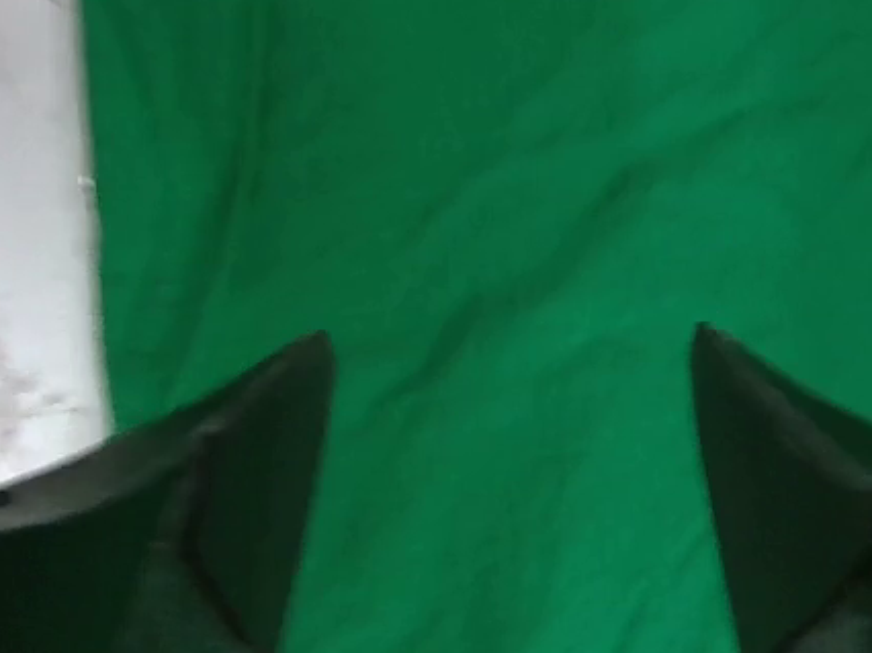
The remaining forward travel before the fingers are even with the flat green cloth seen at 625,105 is 12.1 centimetres.
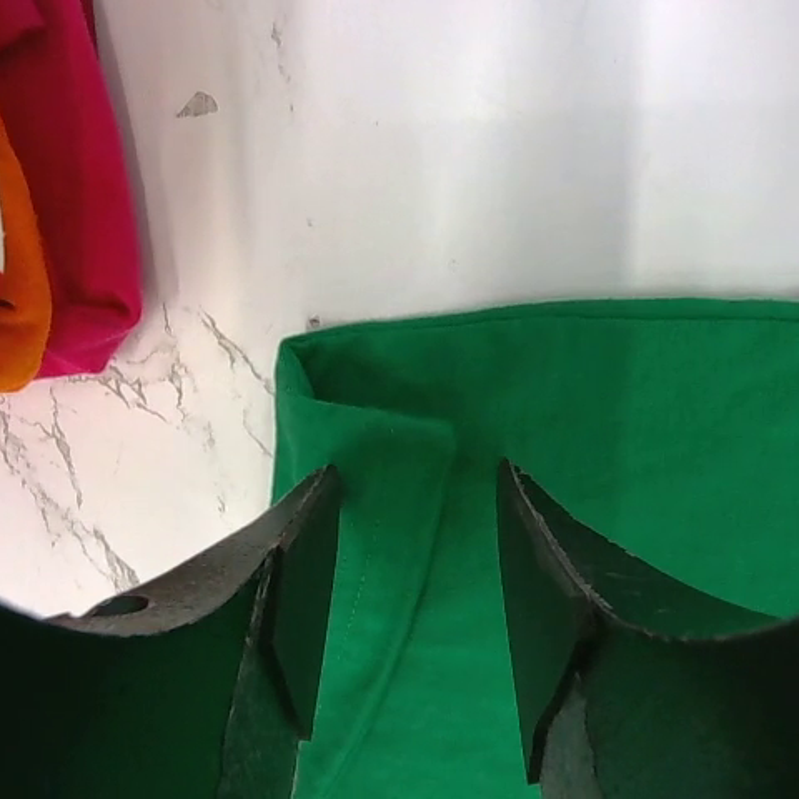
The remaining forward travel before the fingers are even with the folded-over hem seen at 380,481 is 0.7 centimetres.
